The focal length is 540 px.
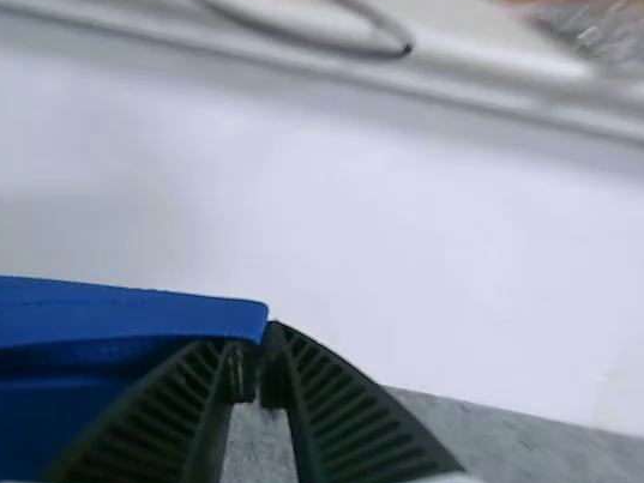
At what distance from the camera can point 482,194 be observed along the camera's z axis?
35.3 centimetres

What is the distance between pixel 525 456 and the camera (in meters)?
0.38

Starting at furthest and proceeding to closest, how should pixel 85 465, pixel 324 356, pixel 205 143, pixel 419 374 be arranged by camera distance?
pixel 419 374
pixel 205 143
pixel 324 356
pixel 85 465

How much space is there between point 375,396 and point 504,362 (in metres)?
0.35

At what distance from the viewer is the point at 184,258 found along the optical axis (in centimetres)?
38.6

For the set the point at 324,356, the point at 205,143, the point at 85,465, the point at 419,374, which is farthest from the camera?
the point at 419,374

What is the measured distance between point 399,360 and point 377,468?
1.170 feet

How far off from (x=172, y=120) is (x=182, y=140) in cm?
1.4

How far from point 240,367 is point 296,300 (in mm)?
283

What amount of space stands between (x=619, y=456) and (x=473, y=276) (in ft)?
0.54

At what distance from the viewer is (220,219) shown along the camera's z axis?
364mm

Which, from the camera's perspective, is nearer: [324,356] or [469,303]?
[324,356]

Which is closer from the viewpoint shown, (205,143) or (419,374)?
(205,143)

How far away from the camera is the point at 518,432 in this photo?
39.7 cm

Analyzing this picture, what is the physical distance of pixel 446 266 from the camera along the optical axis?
378 mm

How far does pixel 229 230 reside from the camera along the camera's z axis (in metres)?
0.37

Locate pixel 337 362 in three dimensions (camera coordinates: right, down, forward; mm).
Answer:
(3, 24, 111)

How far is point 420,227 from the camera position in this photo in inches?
14.28

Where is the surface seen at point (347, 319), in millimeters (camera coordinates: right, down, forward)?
(19, 58, 410)

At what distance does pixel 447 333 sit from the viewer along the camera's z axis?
0.41 metres

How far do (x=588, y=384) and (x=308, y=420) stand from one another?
40.1cm

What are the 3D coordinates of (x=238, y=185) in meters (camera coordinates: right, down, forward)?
(-0.054, -0.036, 0.350)
